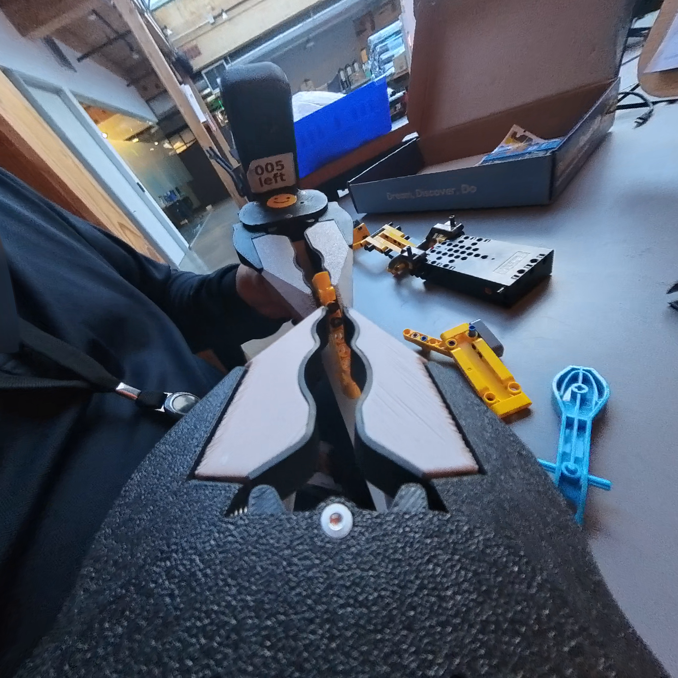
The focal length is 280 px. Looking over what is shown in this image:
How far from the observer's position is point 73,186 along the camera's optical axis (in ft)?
2.198

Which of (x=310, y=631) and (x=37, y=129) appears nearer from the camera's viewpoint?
(x=310, y=631)

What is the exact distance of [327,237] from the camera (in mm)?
209

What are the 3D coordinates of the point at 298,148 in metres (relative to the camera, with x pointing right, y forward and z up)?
(-0.091, 0.647, 0.434)

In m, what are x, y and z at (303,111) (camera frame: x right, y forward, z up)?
(-0.085, 0.677, 0.542)

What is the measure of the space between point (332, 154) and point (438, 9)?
304 mm

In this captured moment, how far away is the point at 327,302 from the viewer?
6.09 inches

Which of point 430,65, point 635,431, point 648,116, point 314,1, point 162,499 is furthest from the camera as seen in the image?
point 314,1

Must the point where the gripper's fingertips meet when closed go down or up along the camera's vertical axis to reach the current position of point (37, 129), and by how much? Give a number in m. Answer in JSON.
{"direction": "up", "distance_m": 0.458}

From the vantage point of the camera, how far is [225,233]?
4.862m

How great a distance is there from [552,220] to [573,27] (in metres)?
0.335

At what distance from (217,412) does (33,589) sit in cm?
17.6

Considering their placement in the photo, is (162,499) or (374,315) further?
(374,315)

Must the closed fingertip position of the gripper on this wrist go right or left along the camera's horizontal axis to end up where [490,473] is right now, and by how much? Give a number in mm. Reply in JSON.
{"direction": "right", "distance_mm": 35}

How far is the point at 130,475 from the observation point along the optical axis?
192mm

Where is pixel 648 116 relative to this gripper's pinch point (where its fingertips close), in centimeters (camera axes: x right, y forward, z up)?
(43.1, 24.3, 29.6)

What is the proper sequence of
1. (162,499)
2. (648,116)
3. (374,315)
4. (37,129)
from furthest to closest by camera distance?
(37,129)
(648,116)
(374,315)
(162,499)

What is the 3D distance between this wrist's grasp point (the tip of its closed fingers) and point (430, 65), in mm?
688

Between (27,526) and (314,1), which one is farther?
(314,1)

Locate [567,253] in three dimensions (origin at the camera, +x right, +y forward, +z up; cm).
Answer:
(21.5, 26.7, 8.0)

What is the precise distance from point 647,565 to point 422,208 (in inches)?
17.80

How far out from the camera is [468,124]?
0.528 m

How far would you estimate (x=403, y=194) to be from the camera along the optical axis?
0.455 metres

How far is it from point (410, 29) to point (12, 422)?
3.386m

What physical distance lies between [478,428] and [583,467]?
0.108 m

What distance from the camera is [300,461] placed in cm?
6.9

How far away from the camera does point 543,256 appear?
0.790 feet
